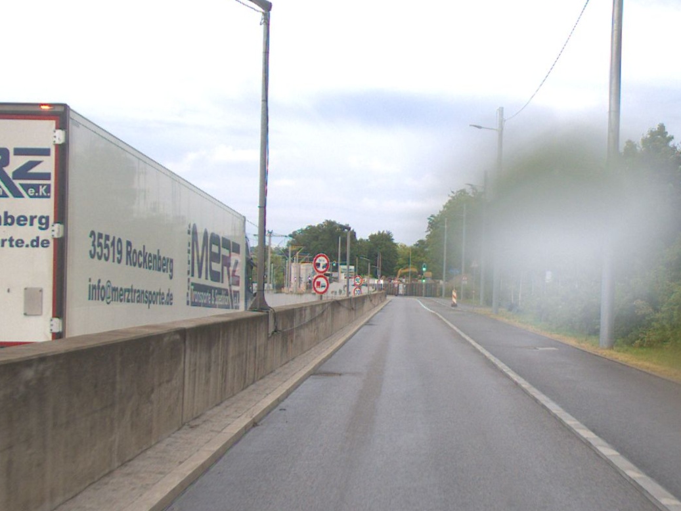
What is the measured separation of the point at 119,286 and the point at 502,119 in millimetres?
45809

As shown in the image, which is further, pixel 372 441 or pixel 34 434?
pixel 372 441

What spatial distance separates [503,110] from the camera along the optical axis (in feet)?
192

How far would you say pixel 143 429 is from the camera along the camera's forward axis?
8858mm

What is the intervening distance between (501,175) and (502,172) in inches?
7.9

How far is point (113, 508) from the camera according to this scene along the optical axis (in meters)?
6.74

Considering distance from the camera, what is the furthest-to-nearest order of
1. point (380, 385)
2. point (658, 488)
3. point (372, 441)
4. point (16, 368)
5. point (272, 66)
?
point (272, 66) > point (380, 385) > point (372, 441) > point (658, 488) > point (16, 368)

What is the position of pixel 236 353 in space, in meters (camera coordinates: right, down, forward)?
(-1.30, 1.18, 13.63)

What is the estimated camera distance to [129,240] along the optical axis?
608 inches

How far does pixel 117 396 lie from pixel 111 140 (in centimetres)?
713

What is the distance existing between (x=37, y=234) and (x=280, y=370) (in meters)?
5.83

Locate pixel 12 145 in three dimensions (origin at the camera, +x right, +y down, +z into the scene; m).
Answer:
(-3.56, -1.14, 12.04)

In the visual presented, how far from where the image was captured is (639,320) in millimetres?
27903

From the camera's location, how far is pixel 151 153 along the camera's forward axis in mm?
16741

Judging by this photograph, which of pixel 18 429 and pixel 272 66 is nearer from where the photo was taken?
pixel 18 429

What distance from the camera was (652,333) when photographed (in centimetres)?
2599

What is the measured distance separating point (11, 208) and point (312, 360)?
843 centimetres

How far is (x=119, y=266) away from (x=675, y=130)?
3594 cm

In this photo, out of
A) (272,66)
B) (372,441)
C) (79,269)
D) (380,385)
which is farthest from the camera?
(272,66)

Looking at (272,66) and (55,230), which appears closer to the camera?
(55,230)

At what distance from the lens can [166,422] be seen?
966 cm

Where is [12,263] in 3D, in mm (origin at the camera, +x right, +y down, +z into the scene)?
(-3577, 88, 12061)

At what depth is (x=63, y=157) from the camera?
1259cm
